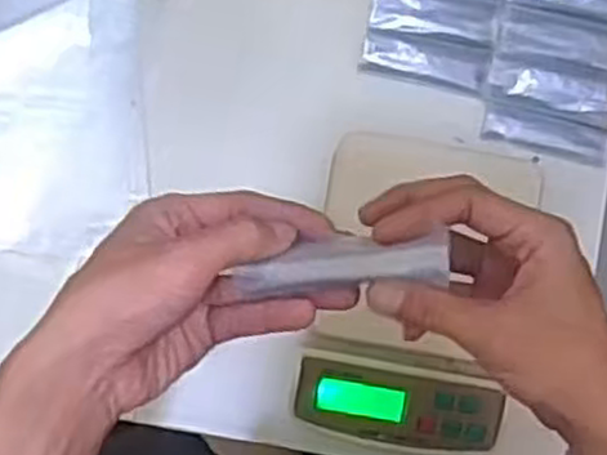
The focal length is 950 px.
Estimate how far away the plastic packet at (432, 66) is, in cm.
72.0
